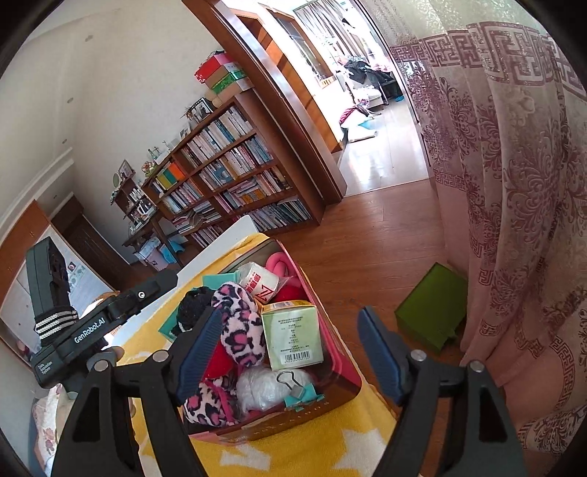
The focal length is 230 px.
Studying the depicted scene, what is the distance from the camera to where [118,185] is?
7.660ft

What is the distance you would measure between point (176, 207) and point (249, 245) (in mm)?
2059

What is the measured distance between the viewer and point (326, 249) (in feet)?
4.757

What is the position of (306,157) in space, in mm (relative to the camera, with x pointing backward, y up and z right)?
(-1523, 675, 125)

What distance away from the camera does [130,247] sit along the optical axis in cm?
345.2

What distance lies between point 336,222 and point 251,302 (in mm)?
1464

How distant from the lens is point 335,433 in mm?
145

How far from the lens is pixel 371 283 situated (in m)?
1.083

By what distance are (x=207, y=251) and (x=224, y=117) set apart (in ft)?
3.648

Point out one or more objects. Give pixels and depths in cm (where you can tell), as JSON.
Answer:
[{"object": "green carton", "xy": [294, 336], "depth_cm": 17.2}, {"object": "curtain", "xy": [514, 220]}, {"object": "binder clip", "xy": [297, 389], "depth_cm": 13.7}, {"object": "container", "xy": [341, 374], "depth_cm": 14.2}, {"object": "white roll", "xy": [259, 283], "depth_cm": 24.8}]

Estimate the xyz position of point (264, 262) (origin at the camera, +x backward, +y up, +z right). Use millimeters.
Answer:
(-357, -17, -39)

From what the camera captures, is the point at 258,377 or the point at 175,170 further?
the point at 175,170

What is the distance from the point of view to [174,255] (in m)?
2.314

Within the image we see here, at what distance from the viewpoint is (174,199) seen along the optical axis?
2075 millimetres

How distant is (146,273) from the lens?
337.7cm

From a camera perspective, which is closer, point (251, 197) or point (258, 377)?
point (258, 377)

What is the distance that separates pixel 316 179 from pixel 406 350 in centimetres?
168.2

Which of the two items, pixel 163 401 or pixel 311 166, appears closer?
pixel 163 401
